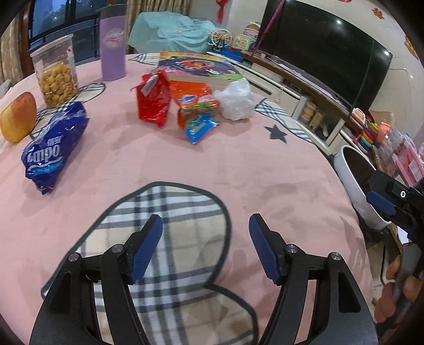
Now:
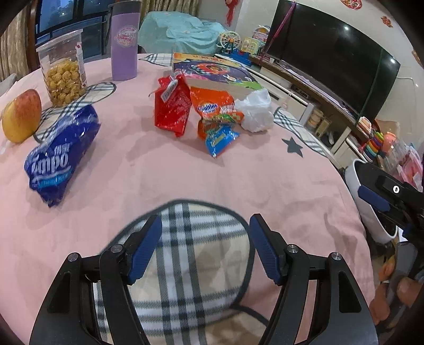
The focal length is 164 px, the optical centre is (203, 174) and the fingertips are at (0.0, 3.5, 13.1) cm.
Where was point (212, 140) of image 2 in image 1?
[192, 129]
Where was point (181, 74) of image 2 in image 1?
[162, 70]
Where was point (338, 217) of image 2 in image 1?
[325, 201]
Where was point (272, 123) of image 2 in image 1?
[254, 111]
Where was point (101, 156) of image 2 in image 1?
[89, 148]
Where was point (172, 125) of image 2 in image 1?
[154, 117]
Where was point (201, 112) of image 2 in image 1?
[180, 102]
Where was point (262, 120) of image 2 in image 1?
[242, 108]
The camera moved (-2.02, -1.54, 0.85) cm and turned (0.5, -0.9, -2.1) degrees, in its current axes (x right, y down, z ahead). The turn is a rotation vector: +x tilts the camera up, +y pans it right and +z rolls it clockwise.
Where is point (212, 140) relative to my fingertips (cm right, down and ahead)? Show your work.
In image 1: (192, 129)
Lens distortion: small
Corrected for the turn = (192, 129) rotated by (-0.5, 0.9, 2.1) degrees = (196, 130)
Disparity in x = 196 - 212 = -16 px
Pixels from centre = 196 - 203 = -7 px
Depth = (focal length × move right - pixels from centre × move ahead) / disparity = (164 × (-2.02) - (-7) × 0.85) / (-16) = (-331.28 - (-5.95)) / (-16) = -325.33 / (-16) = 20.3 cm
Right of the camera = (x - centre x) × depth / focal length = (212 - 203) × 20.3 / 164 = 1.1 cm
Down from the camera = (y - centre y) × depth / focal length = (140 - 174) × 20.3 / 164 = -4.2 cm
Offset = (right, down, depth) - fingertips = (1.1, -4.2, 20.3) - (0.0, 3.5, 13.1) = (1.1, -7.7, 7.2) cm
If I closed now, would that point be between the fingertips? no
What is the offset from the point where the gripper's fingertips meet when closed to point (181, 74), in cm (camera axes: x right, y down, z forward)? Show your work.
In image 1: (162, 70)
Lens distortion: too large to triangulate
Depth ≈ 17.3 cm
Right of the camera ≈ -2.7 cm
Down from the camera ≈ -12.2 cm
Offset = (right, down, depth) - fingertips = (-2.7, -12.2, 17.3) - (0.0, 3.5, 13.1) = (-2.7, -15.7, 4.2) cm
If I closed now, would that point be between the fingertips? no
